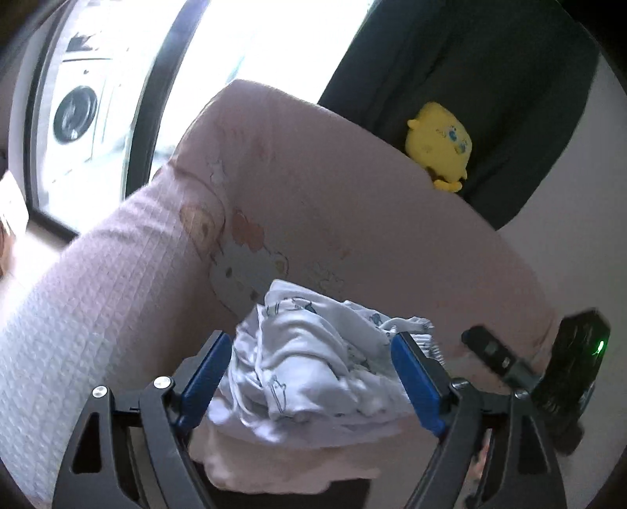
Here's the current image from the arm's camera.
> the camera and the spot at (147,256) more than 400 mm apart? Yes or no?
No
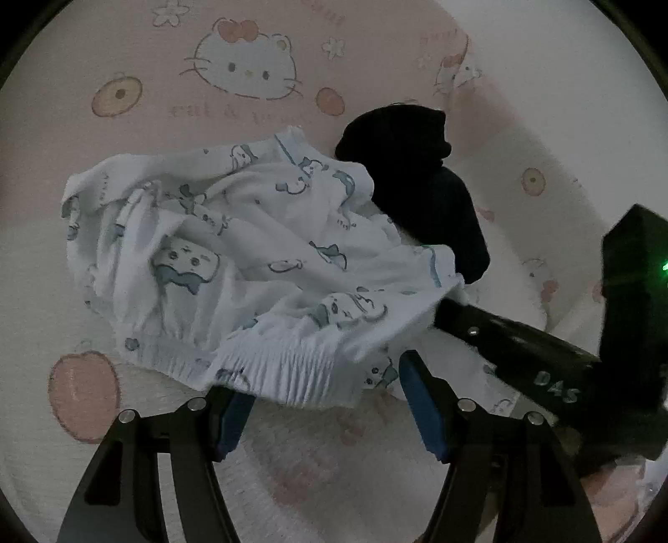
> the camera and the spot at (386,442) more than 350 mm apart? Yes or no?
No
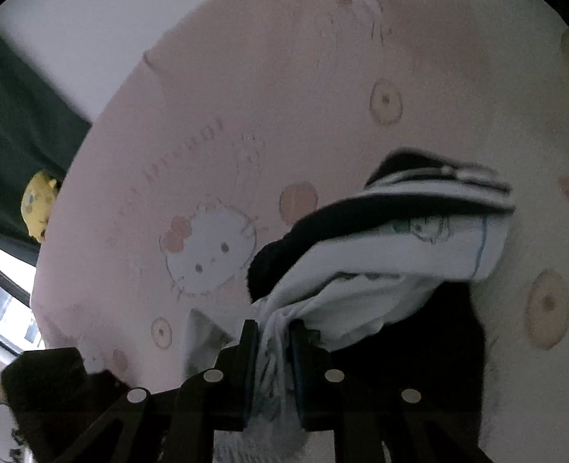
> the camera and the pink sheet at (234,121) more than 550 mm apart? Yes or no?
No
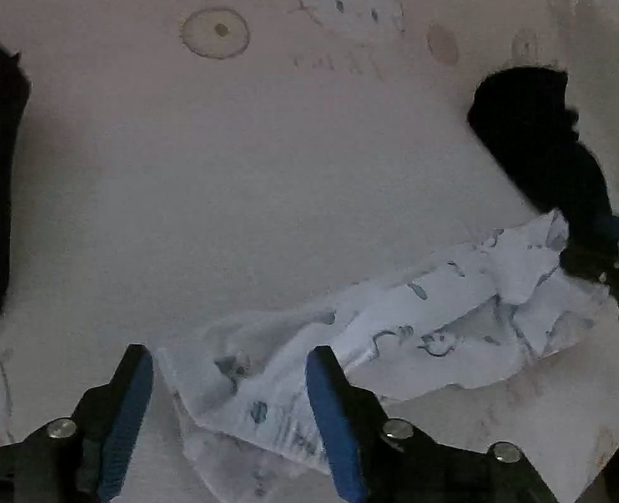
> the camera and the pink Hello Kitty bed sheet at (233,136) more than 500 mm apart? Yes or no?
No
